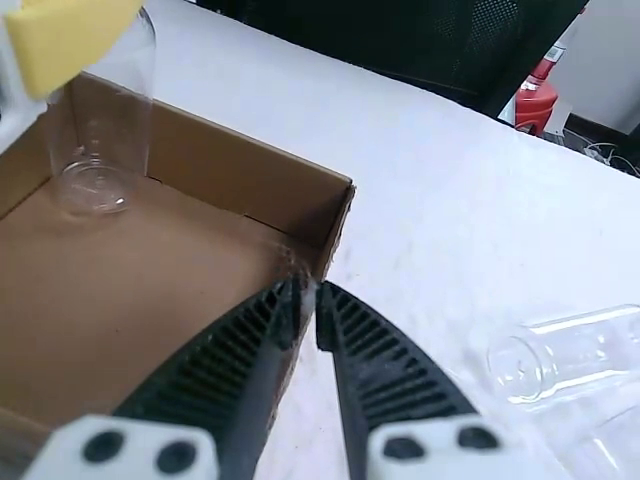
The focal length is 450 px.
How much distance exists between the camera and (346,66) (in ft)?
1.53

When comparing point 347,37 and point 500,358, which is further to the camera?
point 347,37

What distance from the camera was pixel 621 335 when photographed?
29.3cm

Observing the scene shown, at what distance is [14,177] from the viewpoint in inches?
8.86

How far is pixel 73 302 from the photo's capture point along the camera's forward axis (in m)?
0.21

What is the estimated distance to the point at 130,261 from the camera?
0.767 ft

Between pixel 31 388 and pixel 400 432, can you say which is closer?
pixel 400 432

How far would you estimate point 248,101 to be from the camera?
1.227 ft

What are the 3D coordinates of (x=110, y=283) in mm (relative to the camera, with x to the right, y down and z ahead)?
(-108, 21, 223)

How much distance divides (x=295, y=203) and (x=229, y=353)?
0.15 metres

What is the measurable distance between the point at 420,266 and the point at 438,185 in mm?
97

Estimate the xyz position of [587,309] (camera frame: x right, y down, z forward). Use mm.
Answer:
(172, 46, 301)

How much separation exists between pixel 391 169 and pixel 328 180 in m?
0.14

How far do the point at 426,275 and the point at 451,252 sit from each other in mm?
33

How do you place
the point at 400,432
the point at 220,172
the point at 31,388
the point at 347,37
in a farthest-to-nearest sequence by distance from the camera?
the point at 347,37 → the point at 220,172 → the point at 31,388 → the point at 400,432

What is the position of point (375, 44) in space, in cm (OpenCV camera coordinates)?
(5.6, -23.8, 55.0)

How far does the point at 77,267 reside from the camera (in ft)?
0.73

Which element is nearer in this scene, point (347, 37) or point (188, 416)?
point (188, 416)

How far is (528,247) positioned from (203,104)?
27.0 cm

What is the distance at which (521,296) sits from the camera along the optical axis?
29.4 centimetres

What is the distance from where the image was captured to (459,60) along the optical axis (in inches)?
21.19

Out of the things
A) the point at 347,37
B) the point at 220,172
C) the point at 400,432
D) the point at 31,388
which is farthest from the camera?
the point at 347,37

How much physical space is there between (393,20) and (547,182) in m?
0.26
